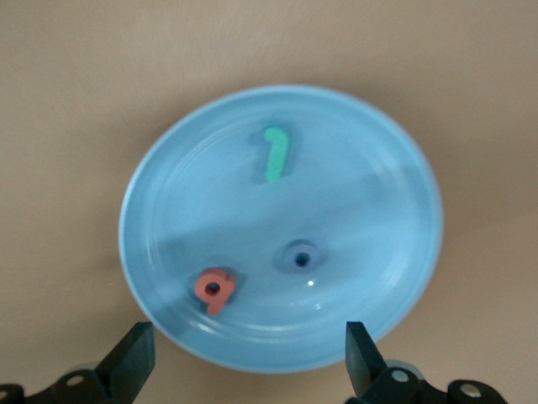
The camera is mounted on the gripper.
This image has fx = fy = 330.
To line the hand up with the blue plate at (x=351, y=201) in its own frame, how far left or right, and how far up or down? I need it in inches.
right by 2.5 in / up by 2.4 in
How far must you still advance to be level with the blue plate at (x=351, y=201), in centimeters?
5.5 cm
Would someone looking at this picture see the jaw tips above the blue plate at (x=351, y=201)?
no
